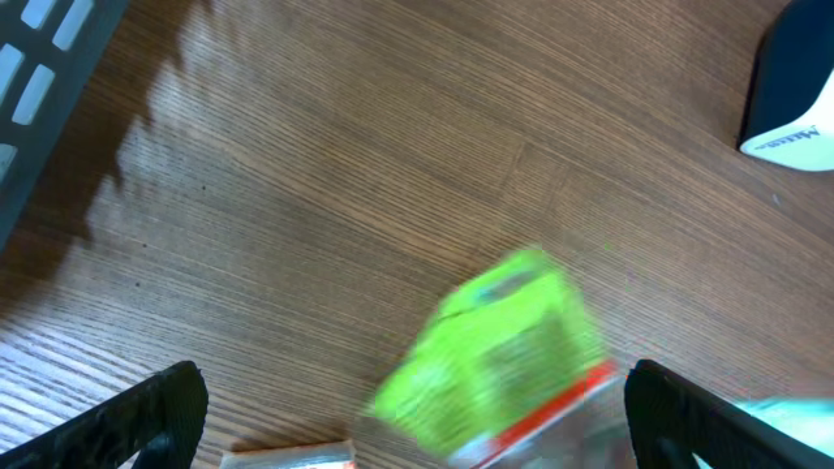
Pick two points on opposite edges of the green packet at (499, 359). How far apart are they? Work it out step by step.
Physical size ≈ 15.1 cm
Edge pixels: (396, 429), (582, 304)
Size in the image = √((582 - 396)² + (429 - 304)²) = 224 px
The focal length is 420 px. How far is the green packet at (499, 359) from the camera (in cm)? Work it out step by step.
Distance from the camera = focal length · physical size / size in the image = 420 · 15.1 / 224 = 28.3 cm
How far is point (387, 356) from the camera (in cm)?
26.5
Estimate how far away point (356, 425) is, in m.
0.262
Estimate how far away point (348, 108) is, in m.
0.258
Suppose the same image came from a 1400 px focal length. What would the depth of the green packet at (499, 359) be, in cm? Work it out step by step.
Distance from the camera = focal length · physical size / size in the image = 1400 · 15.1 / 224 = 94.4 cm
